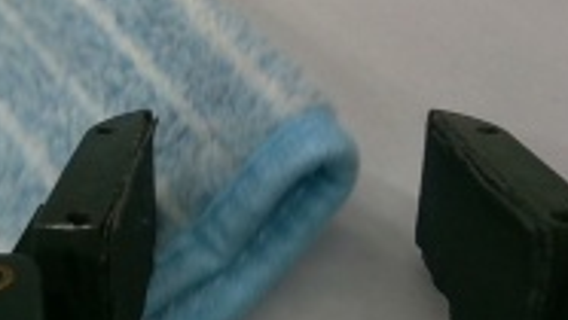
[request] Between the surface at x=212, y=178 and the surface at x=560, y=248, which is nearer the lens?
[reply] the surface at x=560, y=248
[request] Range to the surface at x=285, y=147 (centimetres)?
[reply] 9.1 centimeters
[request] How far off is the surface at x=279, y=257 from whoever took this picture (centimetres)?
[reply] 9.4 centimeters
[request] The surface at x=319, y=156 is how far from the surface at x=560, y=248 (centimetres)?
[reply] 3.3 centimeters
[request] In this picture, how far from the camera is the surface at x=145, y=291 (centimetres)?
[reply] 8.5 centimeters
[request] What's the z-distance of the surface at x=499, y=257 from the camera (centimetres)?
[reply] 7.8 centimeters
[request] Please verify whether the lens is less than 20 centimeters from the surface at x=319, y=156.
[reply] yes
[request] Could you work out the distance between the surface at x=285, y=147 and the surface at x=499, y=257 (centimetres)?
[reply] 3.0 centimeters
